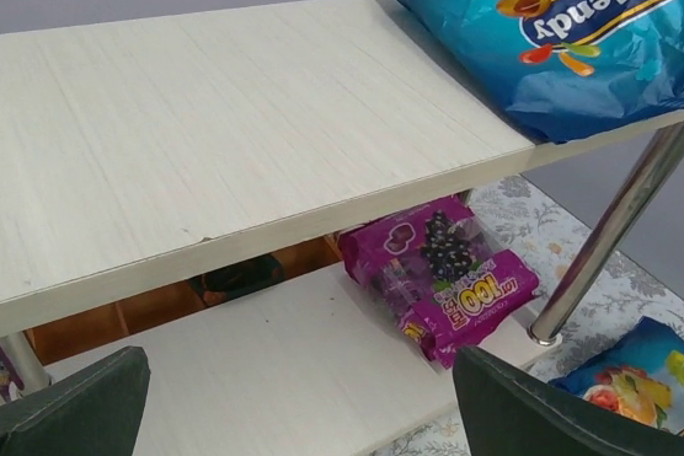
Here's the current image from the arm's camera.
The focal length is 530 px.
Q: Turning the picture 90 degrees clockwise into portrait, which half would hold the magenta bag @ (x=452, y=284), the top or bottom?
A: bottom
Q: To centre the magenta bag @ (x=452, y=284) in the photo, should the camera be panned left or right?
A: right
